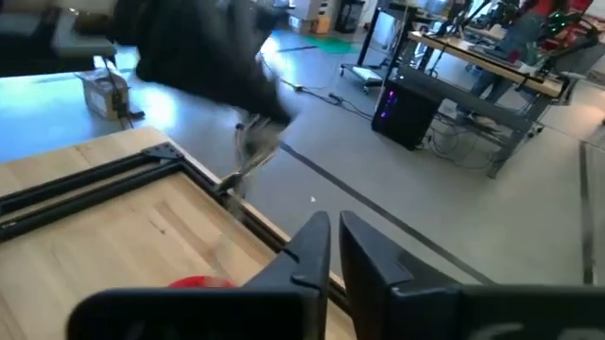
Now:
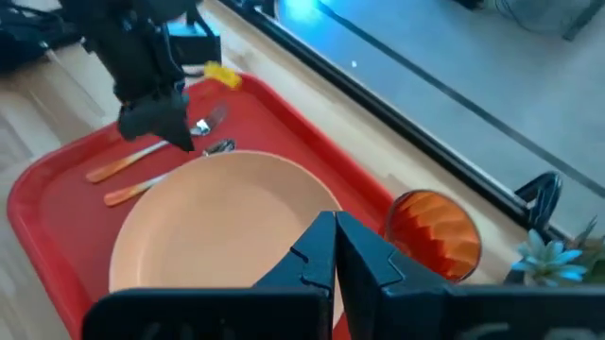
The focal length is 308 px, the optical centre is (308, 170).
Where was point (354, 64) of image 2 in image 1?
[312, 199]
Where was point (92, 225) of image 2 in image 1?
out of view
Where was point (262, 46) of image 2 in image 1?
[233, 233]
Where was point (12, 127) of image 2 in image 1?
out of view
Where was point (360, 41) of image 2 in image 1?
[317, 175]
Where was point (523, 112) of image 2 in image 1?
[470, 244]
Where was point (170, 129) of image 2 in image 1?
out of view
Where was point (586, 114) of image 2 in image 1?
[523, 245]
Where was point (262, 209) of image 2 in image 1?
out of view
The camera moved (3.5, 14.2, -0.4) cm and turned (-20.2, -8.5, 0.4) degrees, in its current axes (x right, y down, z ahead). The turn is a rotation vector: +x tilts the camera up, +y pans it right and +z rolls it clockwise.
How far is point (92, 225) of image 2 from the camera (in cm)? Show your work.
Same point in image 1: out of view, so can't triangulate
Depth by eye ≈ 35.4 cm
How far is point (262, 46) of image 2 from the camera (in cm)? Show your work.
Same point in image 1: (233, 233)
Lens distortion: small
Corrected for the turn = (233, 233) rotated by (20.2, 8.5, -0.4) degrees = (281, 123)
Parallax in y = 123 − 46 = 77 px
Pixels from centre = 123 − 170 = -47 px
Depth = (focal length × move down − pixels from centre × move ahead) ÷ parallax = (308 × 14.2 − (-47) × (-0.4)) ÷ 77 = (4373.6 − 18.8) ÷ 77 = 4354.8 ÷ 77 = 56.6 cm
